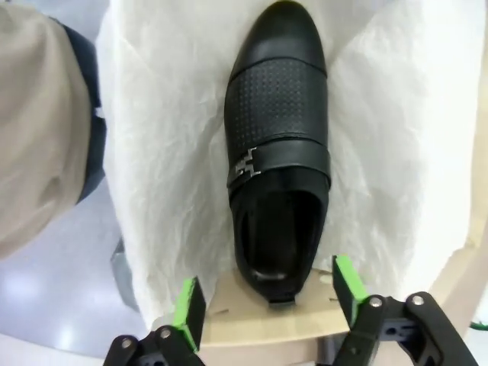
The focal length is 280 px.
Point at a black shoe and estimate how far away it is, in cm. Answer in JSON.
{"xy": [278, 183], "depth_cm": 19.1}
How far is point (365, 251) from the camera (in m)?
0.24
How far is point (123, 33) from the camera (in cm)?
13.6
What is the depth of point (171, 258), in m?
0.22
